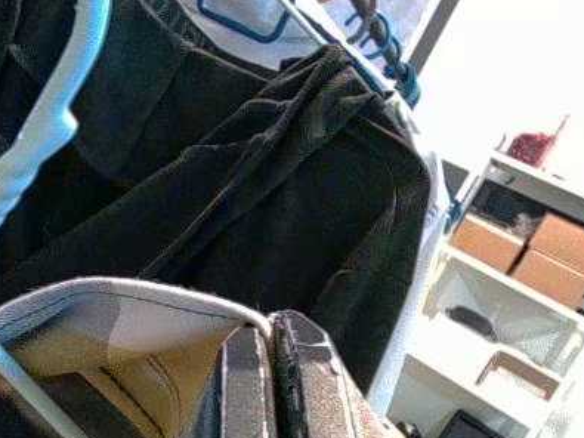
1. The spot at (93, 287) — depth?
0.12 metres.
2. The spot at (158, 357) — depth?
0.11 metres.
3. The spot at (365, 147) — depth?
0.39 metres.
4. The spot at (229, 36) — depth?
0.46 metres.
5. The spot at (368, 369) — depth?
0.38 metres.
